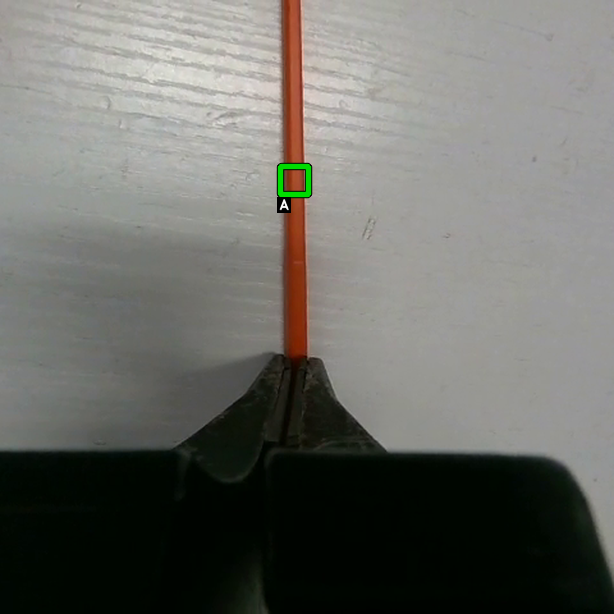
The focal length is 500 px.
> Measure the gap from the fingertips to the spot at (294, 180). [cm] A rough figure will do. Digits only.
5
